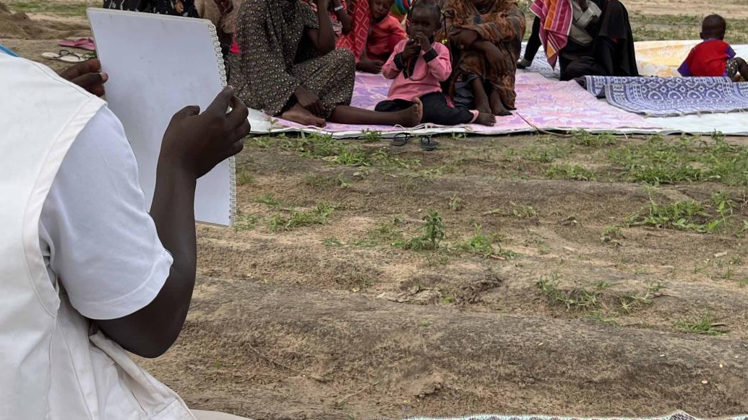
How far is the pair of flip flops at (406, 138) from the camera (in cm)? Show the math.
Edge pixels: (391, 140), (438, 144)
Real size ~ 28.1 cm
Size in pixels = sqrt((438 - 391)**2 + (144 - 140)**2) = 47 px
Focal length ~ 930 px
Distance = focal length * real size / size in pixels = 930 * 28.1 / 47 = 556.0 cm
